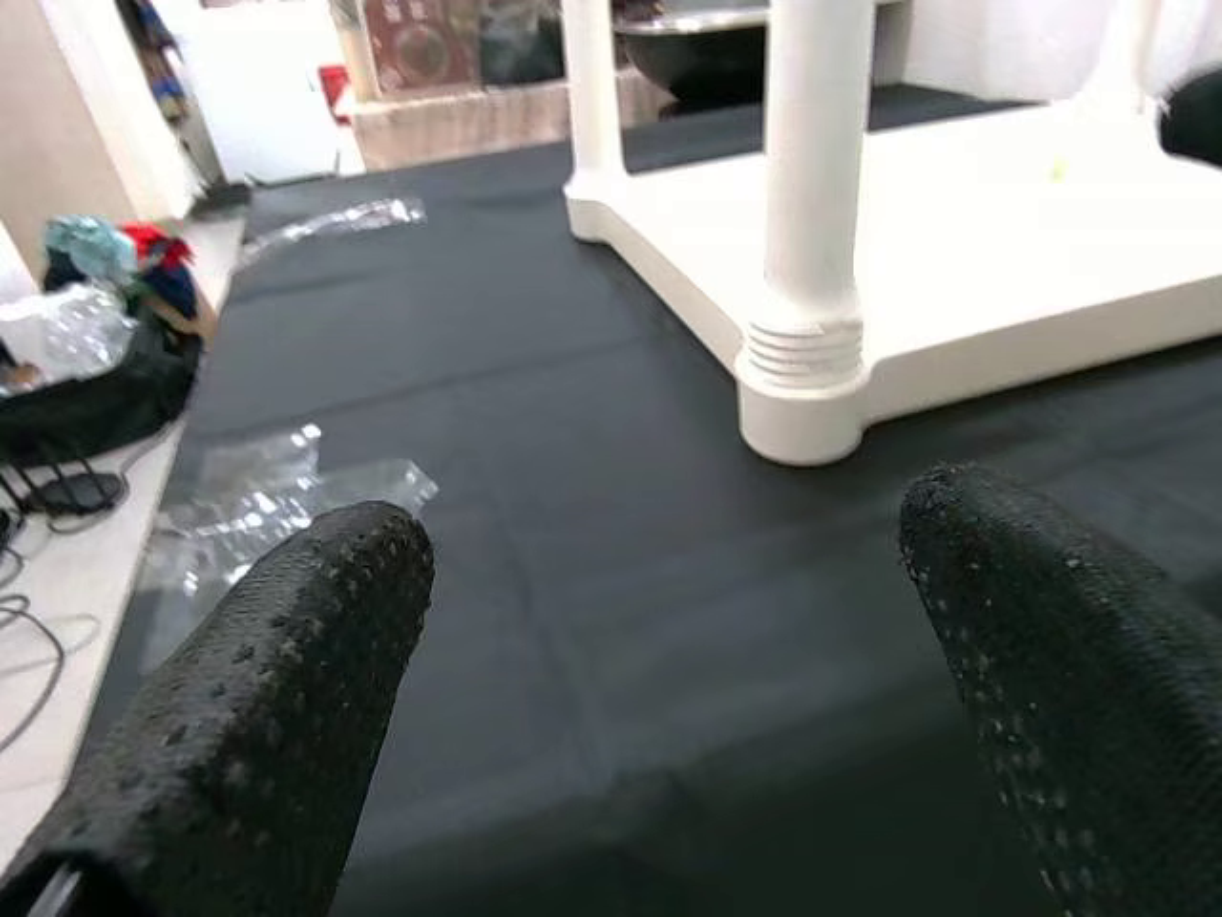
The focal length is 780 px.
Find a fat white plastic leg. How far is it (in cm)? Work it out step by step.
Location: (592, 94)
Edges: (570, 120), (618, 119)
Size in the image = sqrt((618 - 570)^2 + (120 - 119)^2) = 48 px
Actual size ≈ 3.5 cm
Distance = focal length * actual size / size in the image = 780 * 3.5 / 48 = 56.9 cm
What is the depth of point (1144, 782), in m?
0.062
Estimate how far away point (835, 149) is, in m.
0.254
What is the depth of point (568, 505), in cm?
31.4
